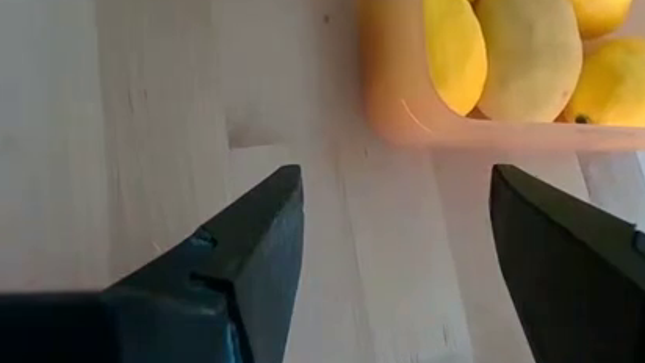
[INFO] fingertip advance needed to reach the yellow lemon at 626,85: 14.5 cm.
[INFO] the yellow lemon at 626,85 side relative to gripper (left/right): Right.
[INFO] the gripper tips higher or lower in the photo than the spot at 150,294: Higher.
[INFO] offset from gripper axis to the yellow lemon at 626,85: 12.8 cm right; 2.2 cm down.
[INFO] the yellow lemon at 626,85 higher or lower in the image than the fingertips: Higher.
